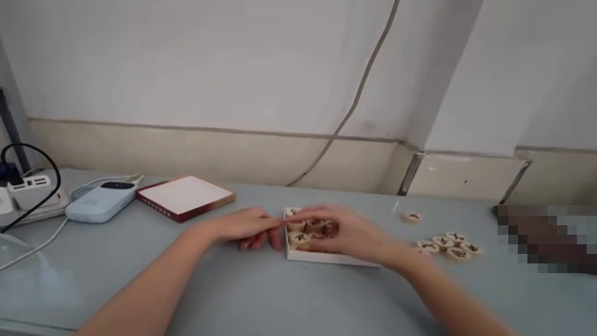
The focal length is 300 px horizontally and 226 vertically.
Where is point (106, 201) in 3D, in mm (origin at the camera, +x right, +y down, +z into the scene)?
(-288, 68, 404)

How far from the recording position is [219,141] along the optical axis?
0.61m

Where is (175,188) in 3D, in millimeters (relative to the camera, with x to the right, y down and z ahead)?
(-214, 46, 491)

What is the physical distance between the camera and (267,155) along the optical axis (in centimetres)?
62.2

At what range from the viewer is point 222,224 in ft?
1.12

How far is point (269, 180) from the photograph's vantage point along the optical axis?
0.63 m

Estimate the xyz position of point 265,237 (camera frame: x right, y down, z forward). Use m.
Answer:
(-0.047, 0.123, 0.401)

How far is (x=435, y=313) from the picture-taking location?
30.1cm

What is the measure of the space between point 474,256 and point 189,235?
1.184ft

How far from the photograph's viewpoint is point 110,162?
0.60 meters

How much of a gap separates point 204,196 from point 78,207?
0.19 m

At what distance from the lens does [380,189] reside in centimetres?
67.4

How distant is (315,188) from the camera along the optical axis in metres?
0.65

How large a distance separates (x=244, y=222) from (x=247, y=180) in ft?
0.92

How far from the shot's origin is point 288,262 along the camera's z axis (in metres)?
0.38
